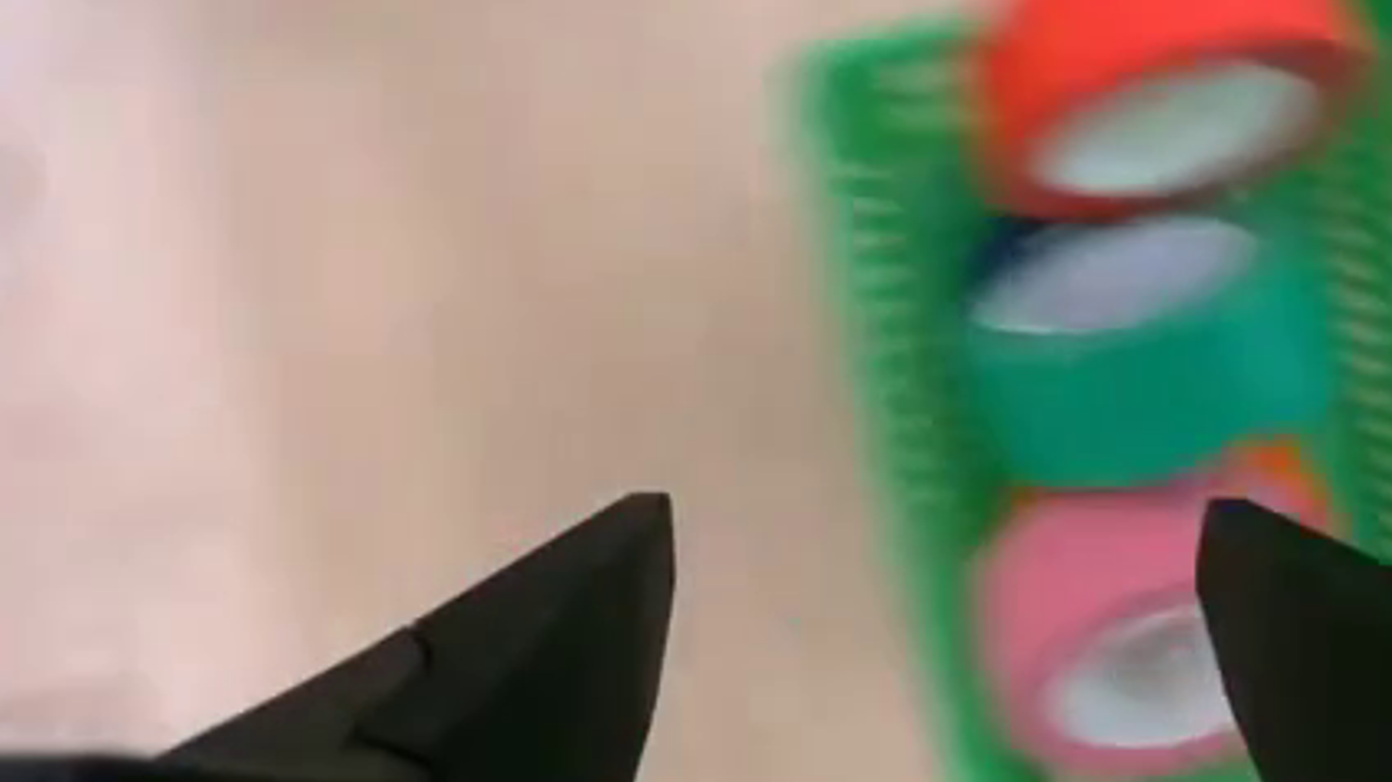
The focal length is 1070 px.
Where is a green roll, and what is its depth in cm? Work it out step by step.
Position in the image: (1140, 323)
Opposite edges: (970, 369), (1323, 332)
Size in pixels = sqrt((1323 - 970)**2 + (369 - 332)**2) = 355 px
True size ~ 5.9 cm
Distance = focal length * true size / size in pixels = 1070 * 5.9 / 355 = 17.8 cm
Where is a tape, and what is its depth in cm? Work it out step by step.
Position in the image: (1170, 54)
Opposite edges: (983, 107), (1346, 3)
Size in pixels = sqrt((1346 - 983)**2 + (107 - 3)**2) = 378 px
True size ~ 5.8 cm
Distance = focal length * true size / size in pixels = 1070 * 5.8 / 378 = 16.4 cm
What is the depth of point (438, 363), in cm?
24.7
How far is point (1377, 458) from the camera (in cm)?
22.1
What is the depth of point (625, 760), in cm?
9.0
